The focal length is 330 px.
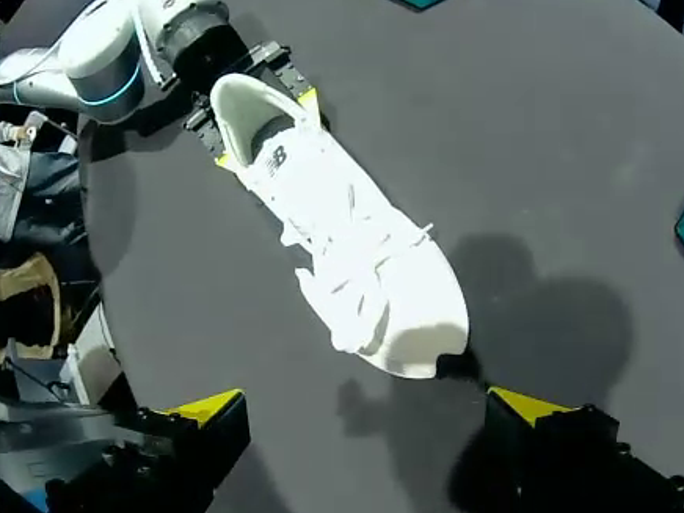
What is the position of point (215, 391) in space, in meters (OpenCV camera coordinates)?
(-0.137, 0.141, 0.316)

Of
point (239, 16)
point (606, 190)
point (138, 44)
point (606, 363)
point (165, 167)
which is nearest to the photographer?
point (606, 363)

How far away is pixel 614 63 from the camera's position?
0.248m

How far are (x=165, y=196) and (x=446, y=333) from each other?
388 millimetres

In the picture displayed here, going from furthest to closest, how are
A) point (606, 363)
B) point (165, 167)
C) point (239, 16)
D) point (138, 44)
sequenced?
1. point (239, 16)
2. point (165, 167)
3. point (138, 44)
4. point (606, 363)

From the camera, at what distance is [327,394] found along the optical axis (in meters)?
0.278

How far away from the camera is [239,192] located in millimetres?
358

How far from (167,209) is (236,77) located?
0.230m

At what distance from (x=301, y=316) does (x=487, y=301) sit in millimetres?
164

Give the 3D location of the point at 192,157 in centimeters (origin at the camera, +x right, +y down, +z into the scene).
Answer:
(-20.1, -13.3, 40.1)

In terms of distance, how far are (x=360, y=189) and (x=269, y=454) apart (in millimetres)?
262

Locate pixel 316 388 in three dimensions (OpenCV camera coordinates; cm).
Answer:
(-2.5, 11.8, 28.3)

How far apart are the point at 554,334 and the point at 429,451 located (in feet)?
0.474

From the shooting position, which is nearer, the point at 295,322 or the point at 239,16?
the point at 295,322

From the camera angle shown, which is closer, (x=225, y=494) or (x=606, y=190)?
(x=606, y=190)

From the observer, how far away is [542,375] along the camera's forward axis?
224 mm

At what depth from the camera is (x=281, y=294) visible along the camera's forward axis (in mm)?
314

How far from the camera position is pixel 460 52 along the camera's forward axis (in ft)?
1.024

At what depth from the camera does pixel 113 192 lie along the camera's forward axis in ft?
1.505

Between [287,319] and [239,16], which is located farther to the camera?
[239,16]

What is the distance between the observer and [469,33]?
0.315m

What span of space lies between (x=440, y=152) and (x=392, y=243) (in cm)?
13.4

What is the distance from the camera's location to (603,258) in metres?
0.225
